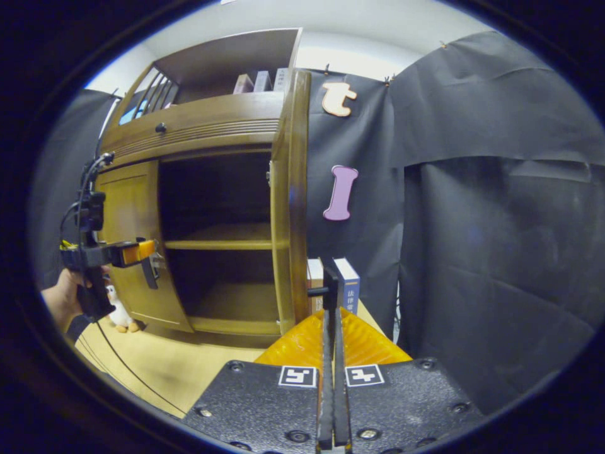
the surface at 346,122 depth value	91.5cm
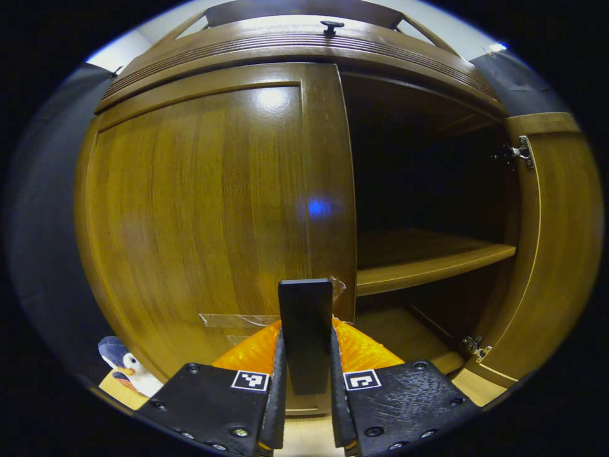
the surface at 433,351 depth value	27.3cm
